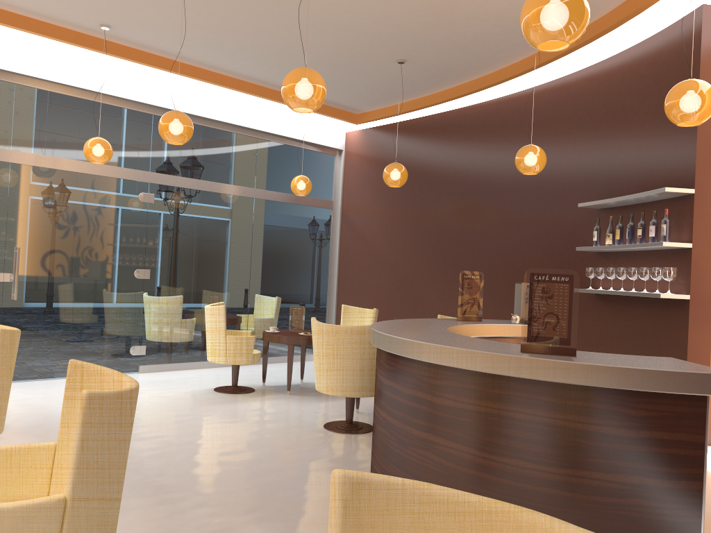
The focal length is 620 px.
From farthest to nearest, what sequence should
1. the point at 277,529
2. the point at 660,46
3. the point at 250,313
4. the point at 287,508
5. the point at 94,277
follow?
the point at 250,313 → the point at 94,277 → the point at 660,46 → the point at 287,508 → the point at 277,529

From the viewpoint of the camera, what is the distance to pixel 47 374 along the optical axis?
7283 mm

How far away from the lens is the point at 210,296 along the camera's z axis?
8736mm

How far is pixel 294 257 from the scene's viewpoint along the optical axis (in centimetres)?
974

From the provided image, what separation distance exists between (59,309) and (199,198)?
92.1 inches

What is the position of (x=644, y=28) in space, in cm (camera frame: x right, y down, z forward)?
(271, -223, 577)

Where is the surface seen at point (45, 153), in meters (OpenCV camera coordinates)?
(-3.63, -1.33, 7.20)

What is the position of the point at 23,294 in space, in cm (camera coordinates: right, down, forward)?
(-382, 32, 709)

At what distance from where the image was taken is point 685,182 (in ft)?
16.9

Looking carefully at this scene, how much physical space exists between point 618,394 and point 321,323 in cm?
317

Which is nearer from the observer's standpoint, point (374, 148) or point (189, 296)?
point (189, 296)

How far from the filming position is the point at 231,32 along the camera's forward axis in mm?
6718

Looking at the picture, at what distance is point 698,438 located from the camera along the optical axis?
8.76 ft

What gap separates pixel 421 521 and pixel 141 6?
6.21m

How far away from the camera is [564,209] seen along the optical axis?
6841 millimetres

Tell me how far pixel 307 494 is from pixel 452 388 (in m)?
1.45

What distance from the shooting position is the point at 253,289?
30.2 ft

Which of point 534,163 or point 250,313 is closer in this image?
point 534,163

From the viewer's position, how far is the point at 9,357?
3.69 metres

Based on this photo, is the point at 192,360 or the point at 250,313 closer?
the point at 192,360

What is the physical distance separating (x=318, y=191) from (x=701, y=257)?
6.18 metres

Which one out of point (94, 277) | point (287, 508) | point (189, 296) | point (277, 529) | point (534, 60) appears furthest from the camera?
point (189, 296)

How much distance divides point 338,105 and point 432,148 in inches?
65.3
